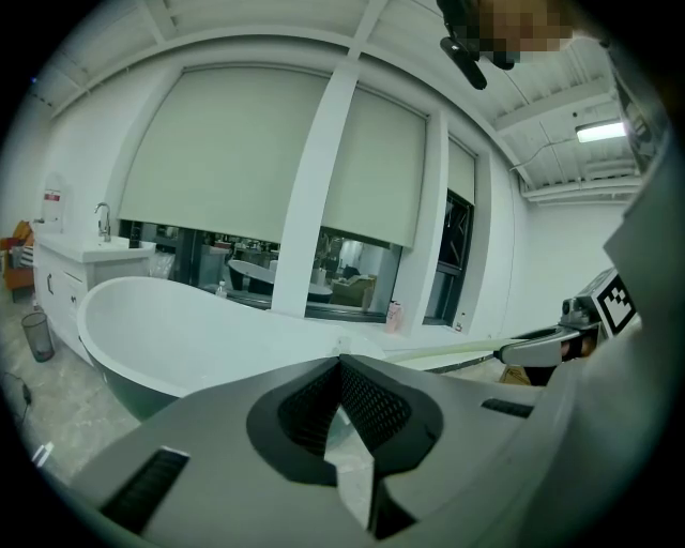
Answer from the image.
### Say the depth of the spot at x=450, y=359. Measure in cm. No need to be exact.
135 cm.

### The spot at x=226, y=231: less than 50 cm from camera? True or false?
False.

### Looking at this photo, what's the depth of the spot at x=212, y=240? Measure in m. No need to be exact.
1.06 m.

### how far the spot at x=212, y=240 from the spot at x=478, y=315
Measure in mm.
2586 mm.

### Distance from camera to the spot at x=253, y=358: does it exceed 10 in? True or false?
True.

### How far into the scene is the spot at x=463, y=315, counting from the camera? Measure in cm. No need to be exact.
141 cm.

